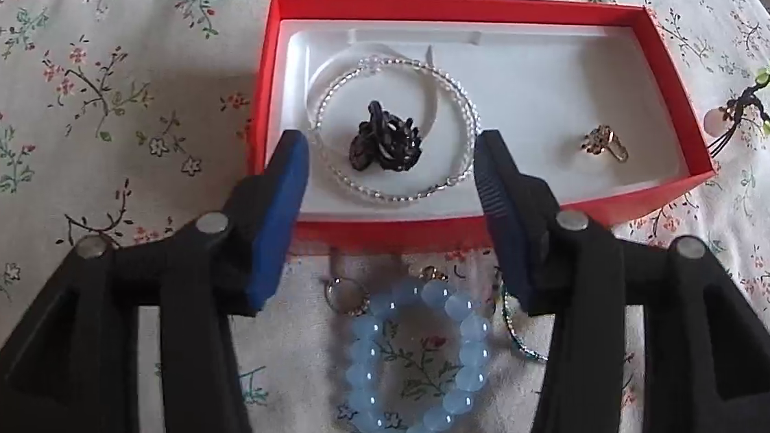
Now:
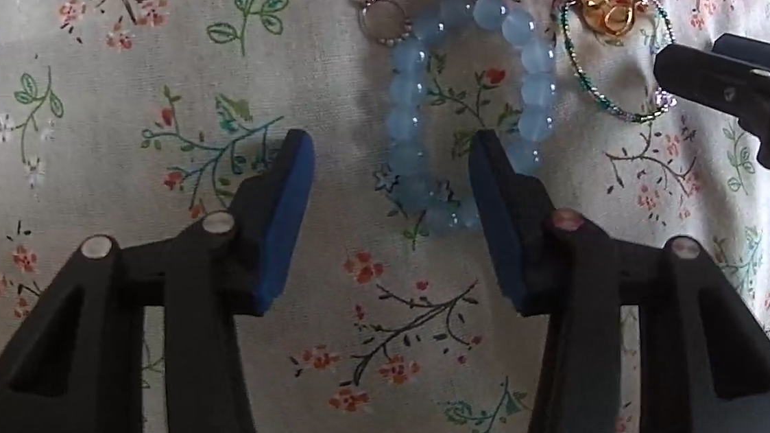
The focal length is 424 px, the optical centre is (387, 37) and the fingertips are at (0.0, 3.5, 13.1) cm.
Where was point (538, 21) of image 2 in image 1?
[479, 295]
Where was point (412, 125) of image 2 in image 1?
[368, 376]
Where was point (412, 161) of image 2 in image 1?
[367, 401]
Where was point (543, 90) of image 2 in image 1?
[477, 355]
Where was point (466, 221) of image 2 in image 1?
out of view
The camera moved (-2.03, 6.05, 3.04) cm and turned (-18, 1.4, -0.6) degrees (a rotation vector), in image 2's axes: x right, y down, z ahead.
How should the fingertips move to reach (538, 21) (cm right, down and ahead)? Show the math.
Match in image 1: (479, 295)
Lens distortion: too large to triangulate
Estimated depth ≈ 14.5 cm
Right of the camera ≈ 5.4 cm
Down from the camera ≈ -0.6 cm
From the fingertips = (right, down, depth) − fingertips = (5.4, -0.6, 14.5) − (0.0, 3.5, 13.1) = (5.4, -4.1, 1.4) cm
Would the fingertips close on that exact spot? no
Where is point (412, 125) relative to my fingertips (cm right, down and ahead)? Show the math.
Match in image 1: (368, 376)
Lens distortion: too large to triangulate
Estimated depth ≈ 13.0 cm
Right of the camera = (x − centre x) × depth ÷ focal length = (412 − 387) × 13.0 ÷ 424 = 0.8 cm
Down from the camera = (y − centre y) × depth ÷ focal length = (125 − 37) × 13.0 ÷ 424 = 2.7 cm
From the fingertips = (right, down, depth) − fingertips = (0.8, 2.7, 13.0) − (0.0, 3.5, 13.1) = (0.8, -0.8, -0.1) cm
Would the fingertips close on that exact spot? yes
